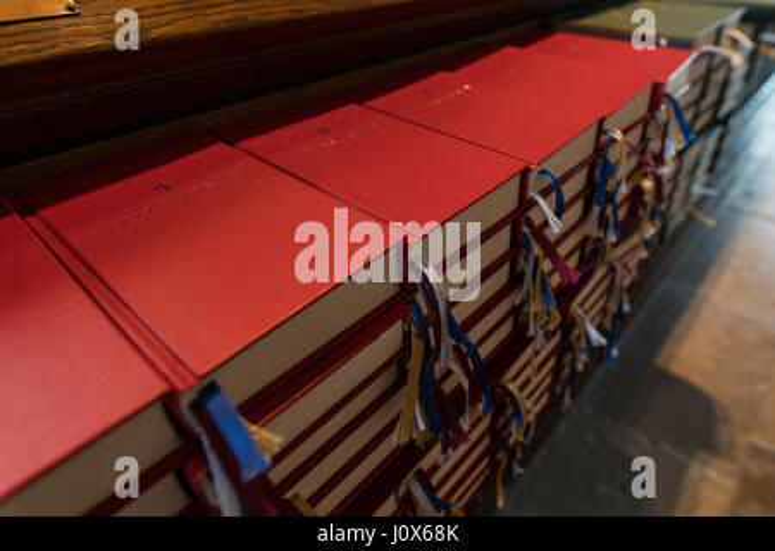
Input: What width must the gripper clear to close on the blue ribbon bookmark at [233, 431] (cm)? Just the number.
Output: 0.9
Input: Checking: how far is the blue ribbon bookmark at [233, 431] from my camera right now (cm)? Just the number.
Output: 26.4
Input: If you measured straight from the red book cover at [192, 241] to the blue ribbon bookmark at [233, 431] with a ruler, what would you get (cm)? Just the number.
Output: 10.7
